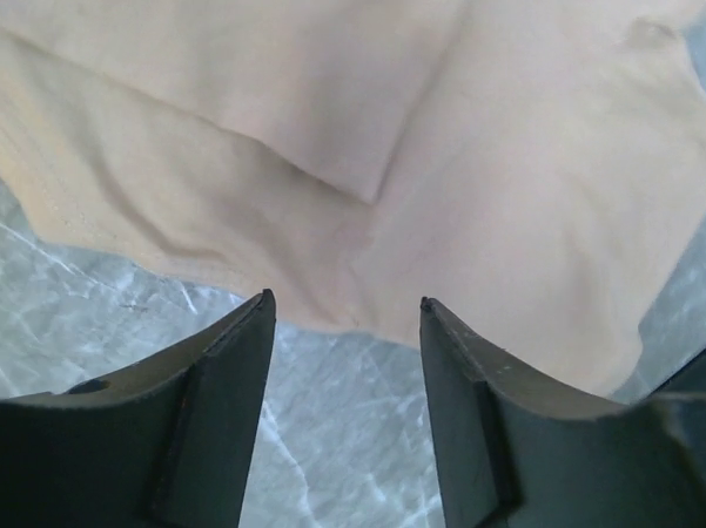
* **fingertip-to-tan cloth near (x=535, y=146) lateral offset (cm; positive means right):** 9.1
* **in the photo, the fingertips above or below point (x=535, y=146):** below
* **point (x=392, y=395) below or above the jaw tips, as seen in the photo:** below
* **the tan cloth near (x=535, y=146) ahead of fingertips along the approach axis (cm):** 10.9
